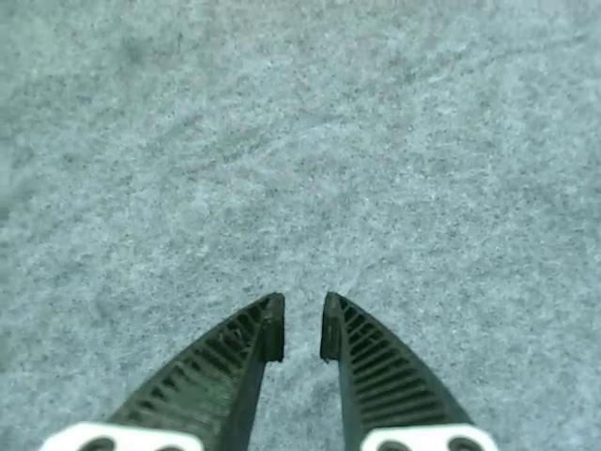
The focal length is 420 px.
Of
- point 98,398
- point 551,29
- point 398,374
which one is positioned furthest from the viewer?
point 551,29

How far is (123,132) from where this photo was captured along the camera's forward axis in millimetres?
173

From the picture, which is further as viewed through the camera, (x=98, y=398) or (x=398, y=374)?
(x=98, y=398)

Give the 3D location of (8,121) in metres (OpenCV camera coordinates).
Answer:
(-0.126, -0.043, 0.176)

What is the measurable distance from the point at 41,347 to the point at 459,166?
0.169m

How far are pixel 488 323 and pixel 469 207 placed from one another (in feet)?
0.140

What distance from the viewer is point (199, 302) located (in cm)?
15.6

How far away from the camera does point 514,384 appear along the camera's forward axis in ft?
0.477

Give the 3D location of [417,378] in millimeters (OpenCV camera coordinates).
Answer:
(23, 33, 93)

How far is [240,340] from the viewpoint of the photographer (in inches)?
3.97

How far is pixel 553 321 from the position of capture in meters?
0.150

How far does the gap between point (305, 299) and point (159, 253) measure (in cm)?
5.8

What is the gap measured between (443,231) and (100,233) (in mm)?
131

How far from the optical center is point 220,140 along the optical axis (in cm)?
17.0

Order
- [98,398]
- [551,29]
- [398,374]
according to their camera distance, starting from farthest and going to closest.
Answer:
[551,29] > [98,398] > [398,374]

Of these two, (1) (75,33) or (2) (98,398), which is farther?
(1) (75,33)

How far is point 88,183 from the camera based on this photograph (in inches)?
6.62

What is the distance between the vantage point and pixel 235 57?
17.8 cm

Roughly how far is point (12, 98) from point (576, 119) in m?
0.229

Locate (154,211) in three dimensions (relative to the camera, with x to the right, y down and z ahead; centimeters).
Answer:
(-6.1, -0.5, 16.4)

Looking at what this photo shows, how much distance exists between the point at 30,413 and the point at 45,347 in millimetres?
23

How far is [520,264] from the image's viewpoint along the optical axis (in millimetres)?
154
